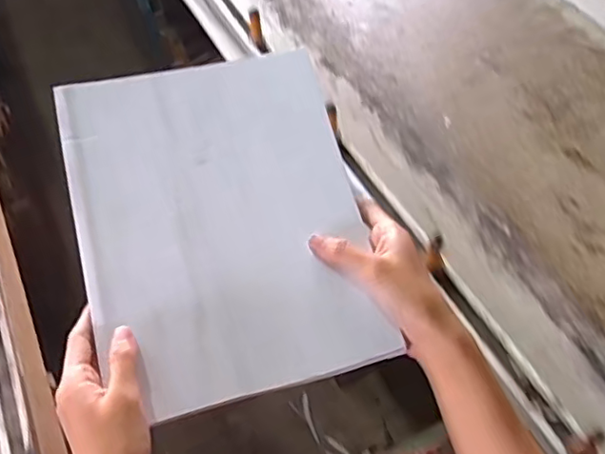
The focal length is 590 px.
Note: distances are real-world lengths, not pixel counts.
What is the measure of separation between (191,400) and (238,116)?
0.223m

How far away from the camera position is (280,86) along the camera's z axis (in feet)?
1.592

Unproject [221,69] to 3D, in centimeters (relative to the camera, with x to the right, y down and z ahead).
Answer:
(-6.6, -12.9, 48.7)

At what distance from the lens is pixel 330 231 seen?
1.441 feet

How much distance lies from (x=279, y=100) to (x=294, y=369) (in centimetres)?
21.5

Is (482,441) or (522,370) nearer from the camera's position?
(482,441)

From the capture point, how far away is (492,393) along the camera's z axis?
1.246 ft

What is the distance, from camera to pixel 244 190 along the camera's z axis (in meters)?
0.451

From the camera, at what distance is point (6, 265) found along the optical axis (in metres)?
0.708

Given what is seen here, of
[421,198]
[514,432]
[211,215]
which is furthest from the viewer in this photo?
[421,198]

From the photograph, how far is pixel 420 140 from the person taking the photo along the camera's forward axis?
2.228 ft

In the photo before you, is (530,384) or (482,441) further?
(530,384)

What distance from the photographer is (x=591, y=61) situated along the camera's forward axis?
0.752 m

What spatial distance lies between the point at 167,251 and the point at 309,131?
14.9cm

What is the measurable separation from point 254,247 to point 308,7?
20.43 inches

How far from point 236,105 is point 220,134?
1.16 inches

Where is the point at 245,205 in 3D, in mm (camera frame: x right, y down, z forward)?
(-43, -16, 446)

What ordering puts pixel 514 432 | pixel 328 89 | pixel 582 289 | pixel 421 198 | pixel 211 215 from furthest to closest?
pixel 328 89 → pixel 421 198 → pixel 582 289 → pixel 211 215 → pixel 514 432

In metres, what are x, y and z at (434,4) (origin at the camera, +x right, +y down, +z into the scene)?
(0.180, -0.304, 0.824)

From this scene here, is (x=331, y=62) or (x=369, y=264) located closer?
(x=369, y=264)

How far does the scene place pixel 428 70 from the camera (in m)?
0.745

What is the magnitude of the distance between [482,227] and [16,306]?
517mm

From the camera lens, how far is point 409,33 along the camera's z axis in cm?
79.2
